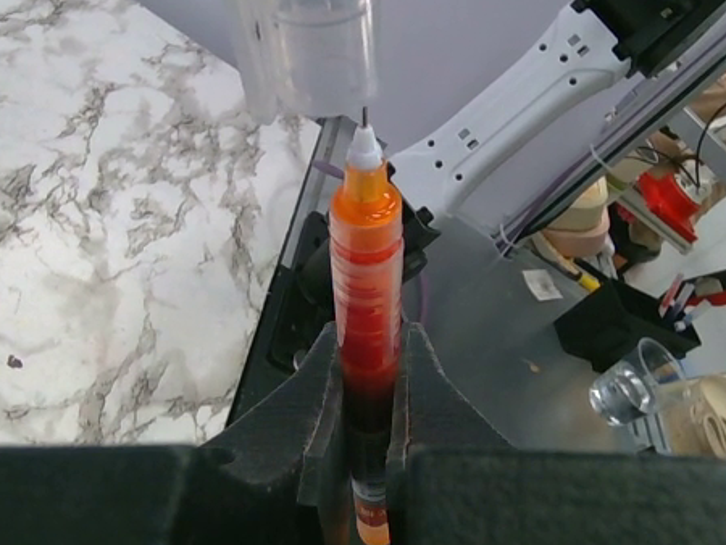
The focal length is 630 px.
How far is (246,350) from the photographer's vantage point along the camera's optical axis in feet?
1.68

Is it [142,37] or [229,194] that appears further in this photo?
[142,37]

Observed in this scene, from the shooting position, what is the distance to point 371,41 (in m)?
0.06

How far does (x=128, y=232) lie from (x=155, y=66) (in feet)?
0.76

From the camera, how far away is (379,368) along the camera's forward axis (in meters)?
0.10

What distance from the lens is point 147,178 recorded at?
0.56 metres

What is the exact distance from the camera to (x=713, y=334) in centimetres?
247.2

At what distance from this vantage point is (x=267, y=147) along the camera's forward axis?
0.69m

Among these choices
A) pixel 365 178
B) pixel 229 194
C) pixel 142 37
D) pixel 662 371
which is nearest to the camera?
pixel 365 178

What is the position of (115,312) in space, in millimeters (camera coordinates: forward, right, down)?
(466, -177, 28)

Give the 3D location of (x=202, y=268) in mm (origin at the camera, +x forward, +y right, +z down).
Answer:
(538, -133, -4)

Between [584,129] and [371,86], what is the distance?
2.589 feet

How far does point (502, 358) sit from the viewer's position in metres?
0.72

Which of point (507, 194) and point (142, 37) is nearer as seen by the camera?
point (142, 37)

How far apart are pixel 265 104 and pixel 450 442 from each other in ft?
0.15

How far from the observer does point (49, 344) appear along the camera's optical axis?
42.3 centimetres

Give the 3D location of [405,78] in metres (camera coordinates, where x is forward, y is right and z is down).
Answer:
(0.768, 0.053, -0.238)

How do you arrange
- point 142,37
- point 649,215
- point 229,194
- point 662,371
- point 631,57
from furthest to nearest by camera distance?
point 649,215
point 662,371
point 142,37
point 229,194
point 631,57

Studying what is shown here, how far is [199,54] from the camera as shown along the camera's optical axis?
719 millimetres

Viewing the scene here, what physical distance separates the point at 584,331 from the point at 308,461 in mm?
786

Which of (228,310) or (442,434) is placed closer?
(442,434)

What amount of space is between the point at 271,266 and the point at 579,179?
43.0 centimetres

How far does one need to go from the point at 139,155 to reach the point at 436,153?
270 millimetres
